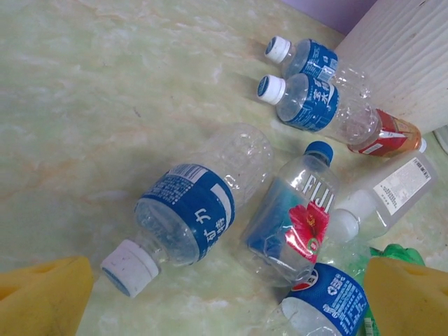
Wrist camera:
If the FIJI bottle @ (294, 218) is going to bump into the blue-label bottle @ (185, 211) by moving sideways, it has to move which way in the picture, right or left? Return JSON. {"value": "left"}
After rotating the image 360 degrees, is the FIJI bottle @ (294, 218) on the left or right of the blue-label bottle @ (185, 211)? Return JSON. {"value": "right"}
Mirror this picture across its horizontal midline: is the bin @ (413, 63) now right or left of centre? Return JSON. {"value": "right"}
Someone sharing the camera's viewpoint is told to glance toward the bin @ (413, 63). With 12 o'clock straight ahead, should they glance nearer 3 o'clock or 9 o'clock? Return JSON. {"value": "3 o'clock"}
